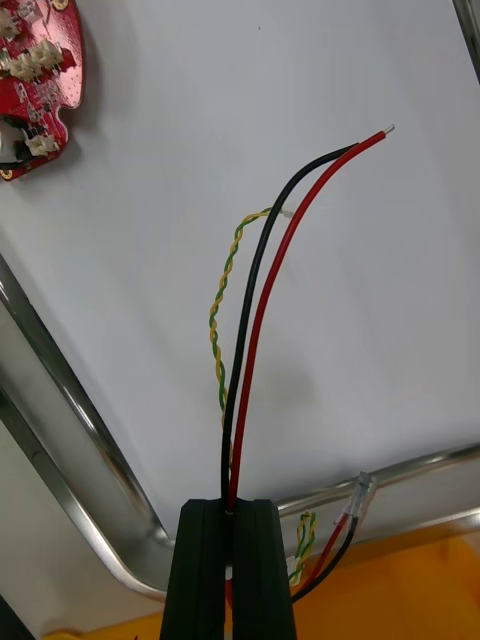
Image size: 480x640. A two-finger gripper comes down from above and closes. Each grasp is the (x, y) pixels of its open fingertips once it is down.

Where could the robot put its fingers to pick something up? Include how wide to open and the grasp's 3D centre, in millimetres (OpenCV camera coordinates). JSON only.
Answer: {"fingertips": [[227, 217], [323, 269]], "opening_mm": 46, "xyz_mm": [19, -32, 166]}

